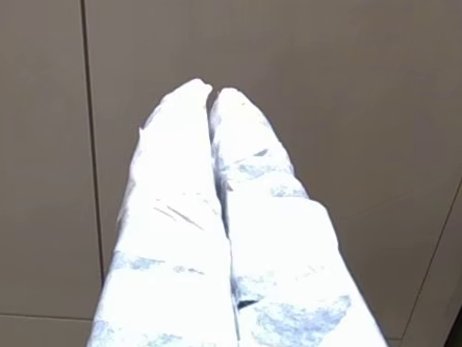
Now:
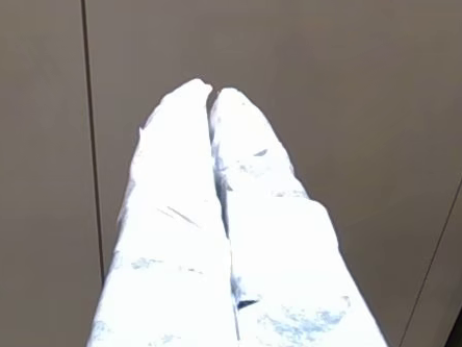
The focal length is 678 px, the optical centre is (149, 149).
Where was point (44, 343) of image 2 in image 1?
[36, 302]
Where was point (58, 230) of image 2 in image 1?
[51, 174]
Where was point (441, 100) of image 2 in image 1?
out of view
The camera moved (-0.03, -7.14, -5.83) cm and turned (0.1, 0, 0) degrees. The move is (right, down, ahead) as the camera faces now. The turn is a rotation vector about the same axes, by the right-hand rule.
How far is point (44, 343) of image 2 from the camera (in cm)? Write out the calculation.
Same point in image 1: (36, 302)
Lens distortion: small
With the camera's turn undone = (36, 302) rotated by (-0.1, 0, 0) degrees = (36, 303)
Shift in y = 303 − 343 = -40 px
Pixels from centre = 303 − 149 = 154 px
Depth = (focal length × move down − pixels from centre × move ahead) ÷ shift = (678 × (-7.14) − 154 × (-5.83)) ÷ (-40) = (-4840.92 − (-897.82)) ÷ (-40) = -3943.1 ÷ (-40) = 98.6 cm
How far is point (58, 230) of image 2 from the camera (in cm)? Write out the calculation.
Same point in image 1: (51, 174)
Lens distortion: small
With the camera's turn undone = (51, 174) rotated by (-0.1, 0, 0) degrees = (51, 175)
Shift in y = 175 − 230 = -55 px
Pixels from centre = 175 − 149 = 26 px
Depth = (focal length × move down − pixels from centre × move ahead) ÷ shift = (678 × (-7.14) − 26 × (-5.83)) ÷ (-55) = (-4840.92 − (-151.58)) ÷ (-55) = -4689.34 ÷ (-55) = 85.3 cm
